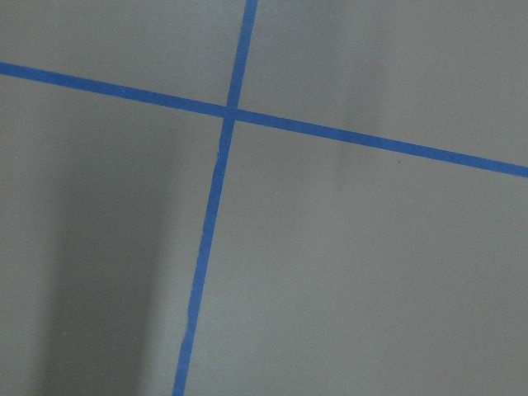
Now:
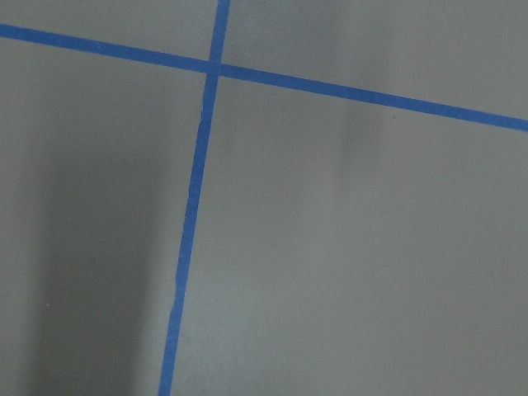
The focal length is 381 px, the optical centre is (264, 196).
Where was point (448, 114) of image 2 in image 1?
[450, 159]
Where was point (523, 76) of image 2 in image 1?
[521, 125]
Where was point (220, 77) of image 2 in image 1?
[236, 122]
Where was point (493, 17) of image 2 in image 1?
[494, 70]
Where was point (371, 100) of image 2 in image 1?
[378, 145]
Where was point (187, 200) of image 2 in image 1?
[202, 237]
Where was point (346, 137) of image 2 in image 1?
[353, 179]
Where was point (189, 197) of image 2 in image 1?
[203, 233]
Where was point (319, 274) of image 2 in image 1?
[325, 309]
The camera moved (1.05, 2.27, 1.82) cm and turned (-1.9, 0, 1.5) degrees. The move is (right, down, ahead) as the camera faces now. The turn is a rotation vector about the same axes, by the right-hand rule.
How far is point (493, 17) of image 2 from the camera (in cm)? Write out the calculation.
In image 1: (494, 70)
Lens distortion: small
With the camera's turn undone = (494, 70) rotated by (1.9, 0, -1.5) degrees = (493, 50)
Disparity in y = 50 - 17 = 33 px
Pixels from centre = 50 - 196 = -146 px
Depth = (focal length * move down - pixels from centre * move ahead) / disparity = (381 * 2.27 - (-146) * 1.82) / 33 = (864.87 - (-265.72)) / 33 = 1130.59 / 33 = 34.3 cm
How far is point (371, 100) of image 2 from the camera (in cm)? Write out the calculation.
In image 1: (378, 145)
Lens distortion: small
With the camera's turn undone = (378, 145) rotated by (1.9, 0, -1.5) degrees = (377, 129)
Disparity in y = 129 - 100 = 29 px
Pixels from centre = 129 - 196 = -67 px
Depth = (focal length * move down - pixels from centre * move ahead) / disparity = (381 * 2.27 - (-67) * 1.82) / 29 = (864.87 - (-121.94)) / 29 = 986.81 / 29 = 34.0 cm
